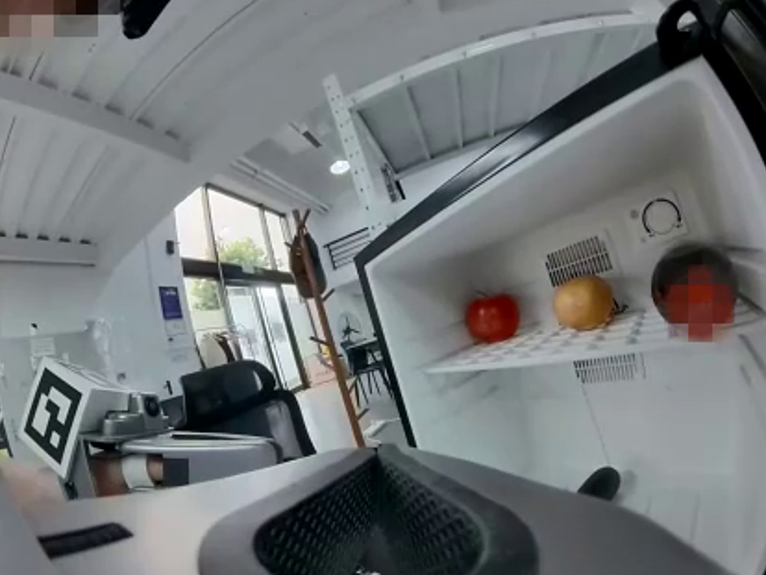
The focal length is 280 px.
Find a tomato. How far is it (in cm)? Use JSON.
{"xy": [491, 317], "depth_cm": 38.2}
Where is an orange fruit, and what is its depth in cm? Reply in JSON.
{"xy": [583, 302], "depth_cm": 24.7}
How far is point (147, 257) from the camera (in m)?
2.839
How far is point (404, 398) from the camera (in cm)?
35.3
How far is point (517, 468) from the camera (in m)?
0.420
